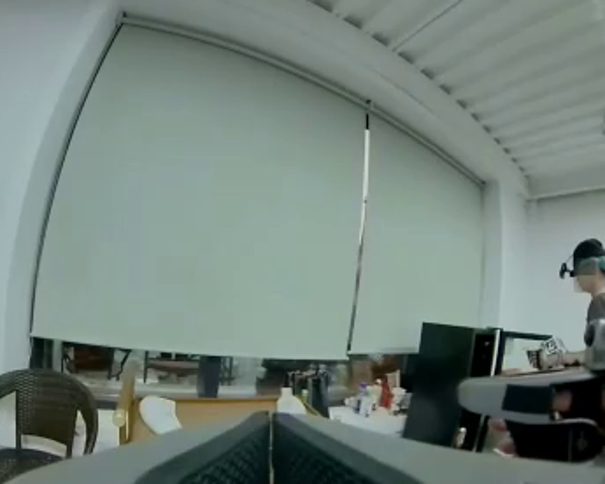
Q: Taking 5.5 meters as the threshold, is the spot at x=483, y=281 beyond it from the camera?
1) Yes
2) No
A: 2
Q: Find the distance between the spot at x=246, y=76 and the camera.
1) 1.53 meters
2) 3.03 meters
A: 1
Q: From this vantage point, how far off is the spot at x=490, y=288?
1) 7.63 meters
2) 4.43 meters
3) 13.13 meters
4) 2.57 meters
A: 4
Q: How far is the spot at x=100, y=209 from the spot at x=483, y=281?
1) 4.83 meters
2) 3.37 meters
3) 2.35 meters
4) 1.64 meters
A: 2
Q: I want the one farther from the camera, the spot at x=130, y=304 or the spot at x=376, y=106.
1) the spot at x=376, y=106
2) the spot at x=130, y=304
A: 1
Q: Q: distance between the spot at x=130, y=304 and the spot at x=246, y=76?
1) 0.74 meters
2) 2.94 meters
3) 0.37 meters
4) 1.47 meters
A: 4
